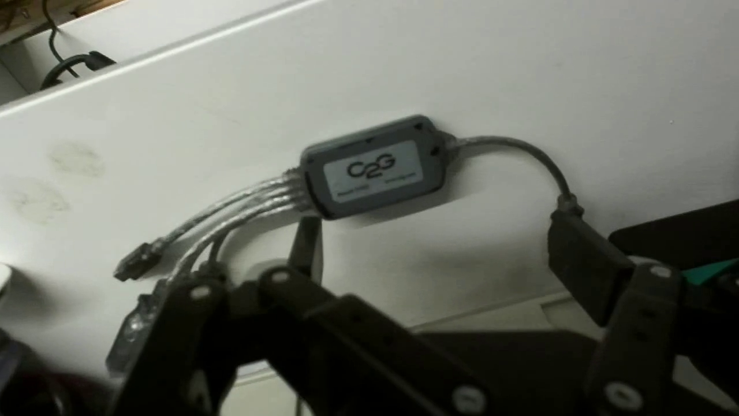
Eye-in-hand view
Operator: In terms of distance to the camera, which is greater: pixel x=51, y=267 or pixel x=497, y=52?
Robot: pixel x=51, y=267
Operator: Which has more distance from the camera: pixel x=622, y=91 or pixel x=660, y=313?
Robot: pixel x=622, y=91
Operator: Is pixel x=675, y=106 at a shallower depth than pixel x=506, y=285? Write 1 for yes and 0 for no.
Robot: 1
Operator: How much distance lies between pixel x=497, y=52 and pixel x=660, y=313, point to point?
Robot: ~10.5 centimetres
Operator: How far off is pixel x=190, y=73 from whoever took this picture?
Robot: ~15.4 centimetres
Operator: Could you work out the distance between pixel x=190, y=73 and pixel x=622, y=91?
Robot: ~16.7 centimetres
